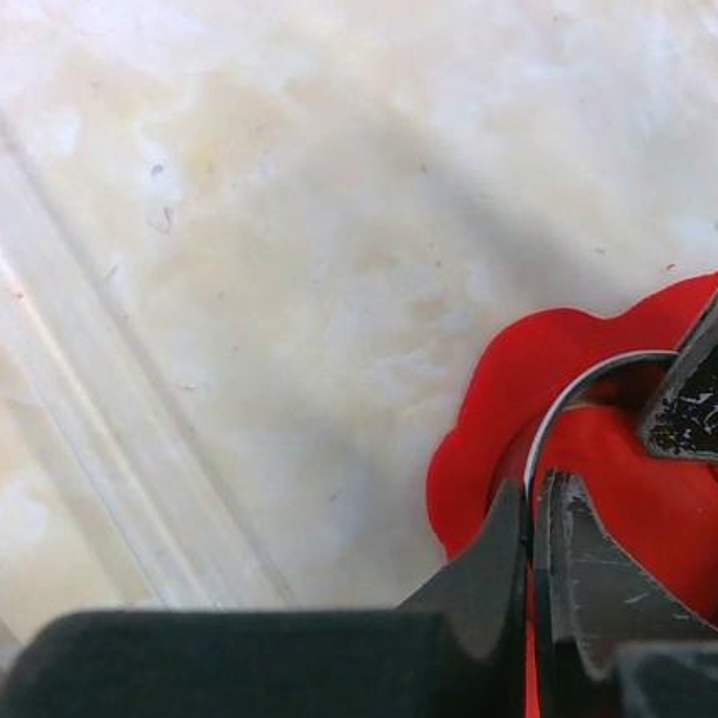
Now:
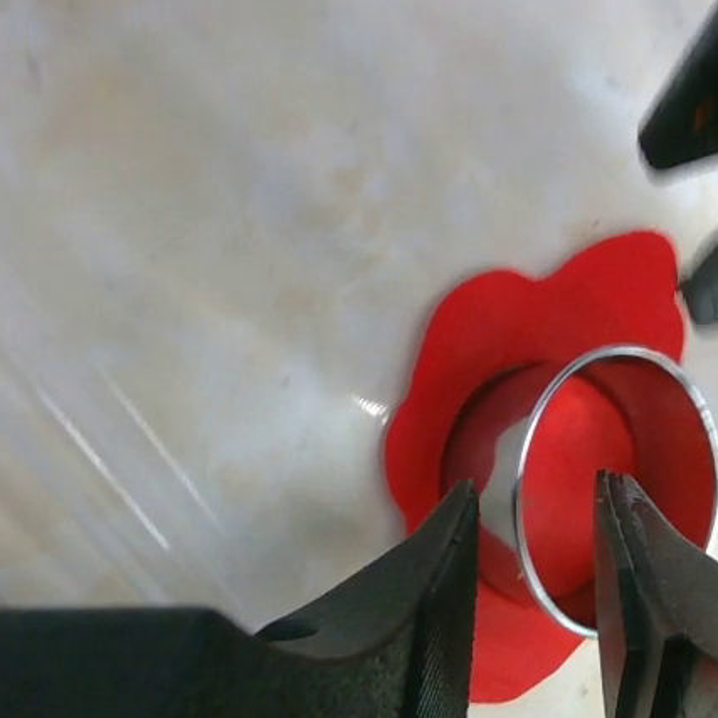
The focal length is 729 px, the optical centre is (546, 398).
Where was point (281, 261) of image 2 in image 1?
[352, 380]
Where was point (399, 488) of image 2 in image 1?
hidden
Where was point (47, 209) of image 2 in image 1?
[152, 325]
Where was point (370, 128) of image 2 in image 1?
[457, 264]
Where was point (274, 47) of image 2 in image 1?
[375, 197]
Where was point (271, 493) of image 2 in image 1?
[304, 608]
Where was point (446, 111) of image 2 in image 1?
[536, 250]
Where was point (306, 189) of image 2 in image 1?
[386, 316]
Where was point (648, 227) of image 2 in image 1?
out of view
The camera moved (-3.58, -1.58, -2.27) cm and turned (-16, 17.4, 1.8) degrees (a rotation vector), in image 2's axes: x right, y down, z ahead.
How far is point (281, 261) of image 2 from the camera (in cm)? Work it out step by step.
In image 1: (352, 380)
Lens distortion: small
With the camera's turn undone = (352, 380) rotated by (16, -17.4, -1.8) degrees = (61, 160)
Disparity in x = 61 - 281 = -220 px
Pixels from centre = 61 - 546 = -485 px
Depth = (focal length * move right - pixels from centre * move ahead) / disparity = (729 * (-3.58) - (-485) * (-2.27)) / (-220) = (-2609.82 - 1100.95) / (-220) = -3710.77 / (-220) = 16.9 cm
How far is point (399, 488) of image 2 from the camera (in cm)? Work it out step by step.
In image 1: hidden, so can't triangulate
Depth ≈ 18.2 cm
